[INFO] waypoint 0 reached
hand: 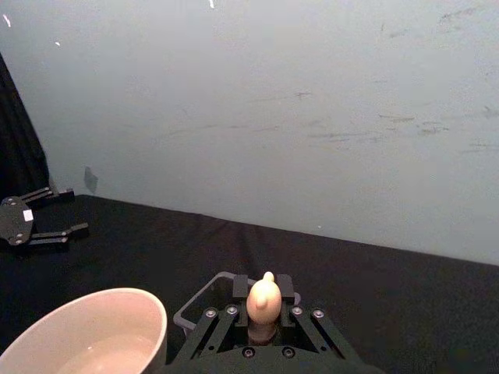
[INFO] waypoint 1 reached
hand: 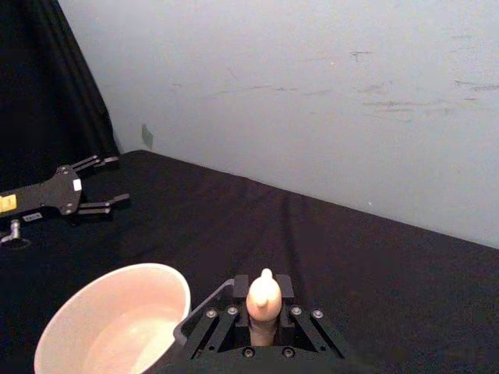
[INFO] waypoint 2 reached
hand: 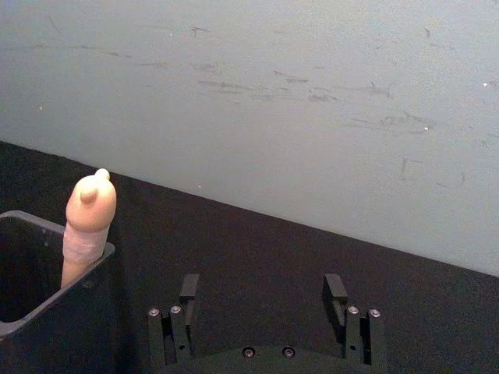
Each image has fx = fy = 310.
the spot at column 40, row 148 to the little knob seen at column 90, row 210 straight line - 506 millimetres
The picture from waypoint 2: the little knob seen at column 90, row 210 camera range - 116 millimetres
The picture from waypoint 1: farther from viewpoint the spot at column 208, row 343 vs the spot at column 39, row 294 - the spot at column 39, row 294
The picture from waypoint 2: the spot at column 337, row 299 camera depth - 147 millimetres
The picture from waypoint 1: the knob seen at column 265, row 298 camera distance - 133 millimetres
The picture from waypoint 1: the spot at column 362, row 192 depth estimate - 446 millimetres
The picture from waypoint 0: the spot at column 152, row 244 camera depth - 529 millimetres
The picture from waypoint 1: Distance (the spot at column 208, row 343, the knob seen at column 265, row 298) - 31 millimetres
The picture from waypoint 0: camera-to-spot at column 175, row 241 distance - 533 millimetres
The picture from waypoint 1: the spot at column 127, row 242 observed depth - 492 millimetres
